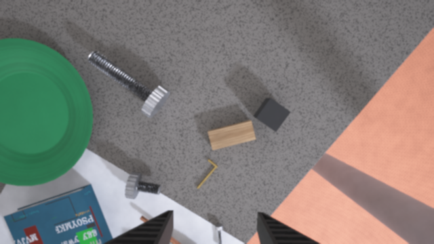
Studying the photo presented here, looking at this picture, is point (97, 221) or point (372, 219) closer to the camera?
point (97, 221)

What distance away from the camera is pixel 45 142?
382mm

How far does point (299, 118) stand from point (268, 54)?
10.6 centimetres

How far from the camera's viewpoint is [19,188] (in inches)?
15.50

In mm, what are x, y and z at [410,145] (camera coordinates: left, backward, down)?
(-899, -1166, 109)

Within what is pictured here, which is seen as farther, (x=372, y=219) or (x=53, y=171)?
(x=372, y=219)

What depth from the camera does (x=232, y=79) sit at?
0.376 metres

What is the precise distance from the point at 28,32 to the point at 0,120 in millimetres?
138

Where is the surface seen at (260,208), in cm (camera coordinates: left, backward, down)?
(-6.8, -39.5, 13.7)

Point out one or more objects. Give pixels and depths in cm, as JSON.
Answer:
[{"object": "plate", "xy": [40, 114], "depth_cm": 37.8}, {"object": "block", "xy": [231, 135], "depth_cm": 36.8}, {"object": "bolt", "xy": [139, 185], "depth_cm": 36.6}, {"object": "hex key", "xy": [209, 174], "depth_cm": 38.7}, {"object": "cube", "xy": [271, 114], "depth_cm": 34.7}]

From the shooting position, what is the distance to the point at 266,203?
0.394 m

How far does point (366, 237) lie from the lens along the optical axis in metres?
1.211

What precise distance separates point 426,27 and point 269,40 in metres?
0.229

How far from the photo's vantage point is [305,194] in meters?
1.192

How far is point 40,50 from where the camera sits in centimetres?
35.5

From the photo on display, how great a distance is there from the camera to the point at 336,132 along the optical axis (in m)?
0.383

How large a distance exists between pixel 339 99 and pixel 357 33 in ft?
0.324
